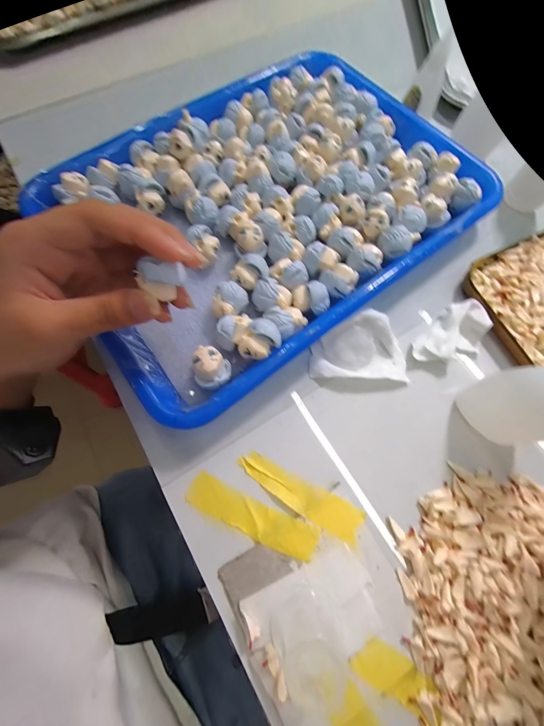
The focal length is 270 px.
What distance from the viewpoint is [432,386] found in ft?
0.665

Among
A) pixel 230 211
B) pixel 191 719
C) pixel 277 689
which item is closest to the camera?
pixel 277 689

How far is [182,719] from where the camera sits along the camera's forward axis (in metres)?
0.231

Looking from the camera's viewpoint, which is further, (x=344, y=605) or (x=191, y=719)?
(x=191, y=719)

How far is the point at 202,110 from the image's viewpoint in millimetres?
251

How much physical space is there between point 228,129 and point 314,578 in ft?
1.128

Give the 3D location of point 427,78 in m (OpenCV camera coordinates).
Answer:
(0.140, -0.256, 0.247)

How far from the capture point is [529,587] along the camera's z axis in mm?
148

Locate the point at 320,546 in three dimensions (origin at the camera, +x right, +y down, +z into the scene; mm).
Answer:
(29, 110, 164)

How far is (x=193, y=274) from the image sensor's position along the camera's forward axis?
20.8 centimetres

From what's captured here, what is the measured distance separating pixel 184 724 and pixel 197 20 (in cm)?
71.6

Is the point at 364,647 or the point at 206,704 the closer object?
the point at 364,647

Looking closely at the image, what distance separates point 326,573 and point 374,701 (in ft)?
0.204

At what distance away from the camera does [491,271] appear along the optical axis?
22.3 cm

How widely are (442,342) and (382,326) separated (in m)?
0.045

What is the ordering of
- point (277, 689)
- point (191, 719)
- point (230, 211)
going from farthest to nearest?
point (191, 719)
point (230, 211)
point (277, 689)

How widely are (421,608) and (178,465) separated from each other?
6.49 inches

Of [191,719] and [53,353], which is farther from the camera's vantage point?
[191,719]

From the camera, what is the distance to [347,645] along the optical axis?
0.487 feet

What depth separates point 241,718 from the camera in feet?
0.822

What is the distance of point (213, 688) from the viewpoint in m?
0.248

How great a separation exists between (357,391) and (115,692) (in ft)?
0.926

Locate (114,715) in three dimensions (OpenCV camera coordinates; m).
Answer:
(-0.110, 0.245, 0.191)
